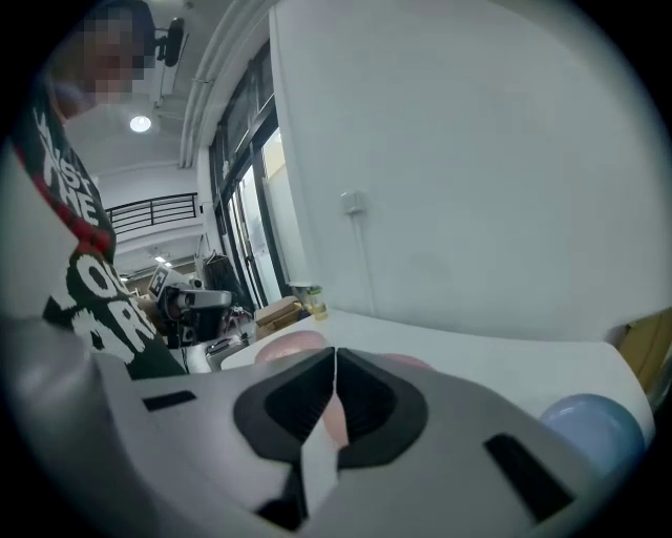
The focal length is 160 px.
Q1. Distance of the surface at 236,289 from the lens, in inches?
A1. 106.2 inches from the camera.

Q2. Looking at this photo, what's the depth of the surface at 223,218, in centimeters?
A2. Roughly 275.1 centimeters.

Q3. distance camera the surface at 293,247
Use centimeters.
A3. 152.6 centimeters from the camera.

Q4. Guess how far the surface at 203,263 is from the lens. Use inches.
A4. 99.7 inches or so.

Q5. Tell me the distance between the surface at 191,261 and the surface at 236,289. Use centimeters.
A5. Around 274.7 centimeters.

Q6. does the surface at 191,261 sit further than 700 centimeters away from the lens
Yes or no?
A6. no

